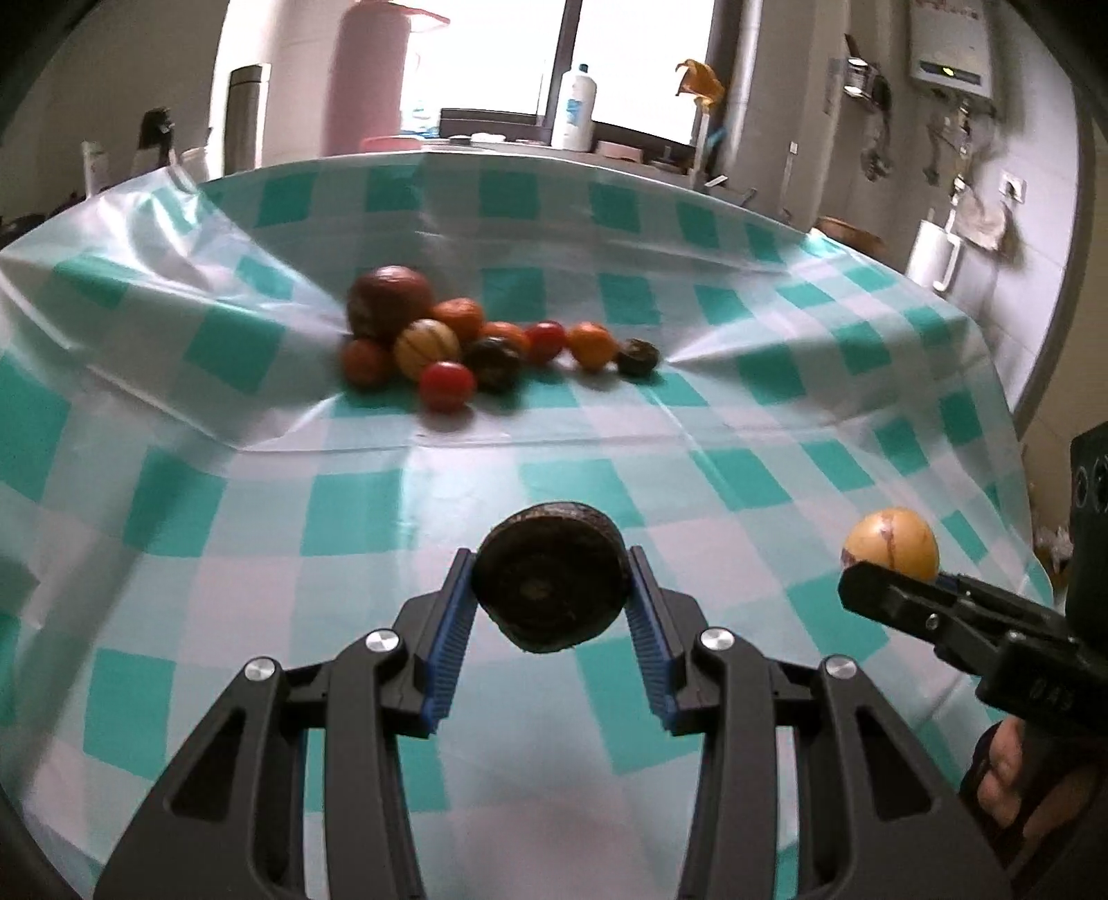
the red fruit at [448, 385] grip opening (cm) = 3.6
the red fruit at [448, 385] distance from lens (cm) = 25.6
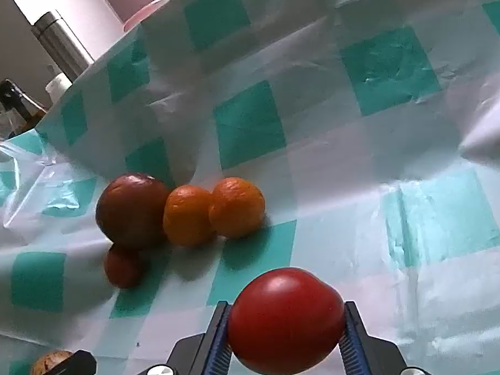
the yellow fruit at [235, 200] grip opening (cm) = 3.6
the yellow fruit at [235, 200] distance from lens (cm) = 21.1
